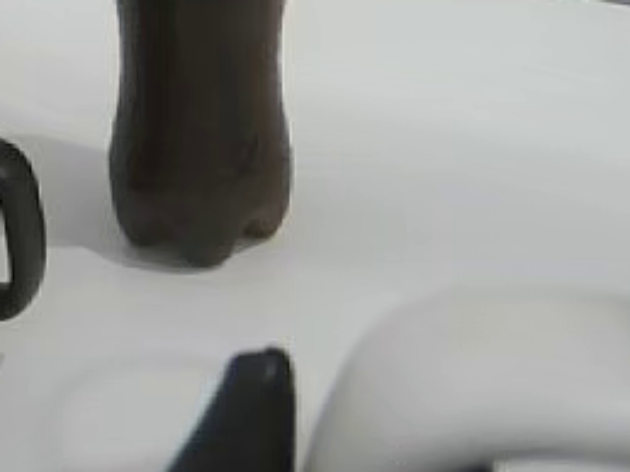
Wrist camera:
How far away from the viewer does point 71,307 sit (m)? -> 0.38 meters
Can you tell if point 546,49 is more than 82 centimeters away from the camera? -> no
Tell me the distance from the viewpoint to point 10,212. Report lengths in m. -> 0.31 meters
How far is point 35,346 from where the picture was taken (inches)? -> 14 inches
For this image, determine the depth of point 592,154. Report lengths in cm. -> 48 centimeters
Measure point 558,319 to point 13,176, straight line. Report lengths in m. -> 0.25 meters
